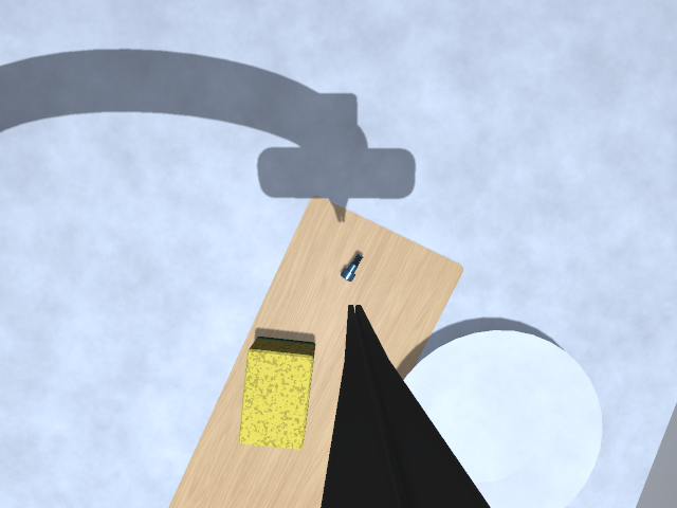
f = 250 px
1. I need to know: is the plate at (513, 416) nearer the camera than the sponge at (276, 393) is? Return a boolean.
False
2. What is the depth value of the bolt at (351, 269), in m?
0.291 m from the camera.
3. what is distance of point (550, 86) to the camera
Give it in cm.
It's 29.3 cm away.
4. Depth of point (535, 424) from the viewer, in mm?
322 mm or so.
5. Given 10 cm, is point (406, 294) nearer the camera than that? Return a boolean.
False
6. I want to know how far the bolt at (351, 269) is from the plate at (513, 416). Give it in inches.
Around 11.0 in, point to point.
